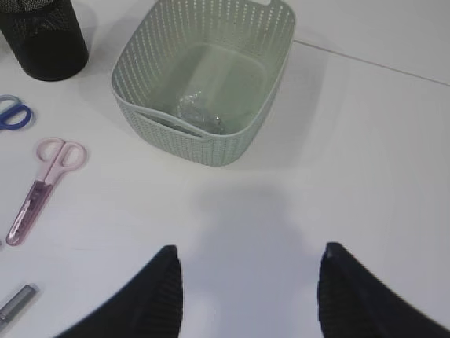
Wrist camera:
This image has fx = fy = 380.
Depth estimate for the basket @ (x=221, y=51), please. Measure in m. 0.521
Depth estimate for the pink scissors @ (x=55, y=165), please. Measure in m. 0.417
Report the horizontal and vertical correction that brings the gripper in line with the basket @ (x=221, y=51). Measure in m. 0.029 to the left and 0.008 up
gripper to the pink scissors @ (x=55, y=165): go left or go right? left
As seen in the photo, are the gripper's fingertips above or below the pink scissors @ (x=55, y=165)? below
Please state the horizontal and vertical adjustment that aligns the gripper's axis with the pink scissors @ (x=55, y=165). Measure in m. 0.203 to the left and 0.091 down
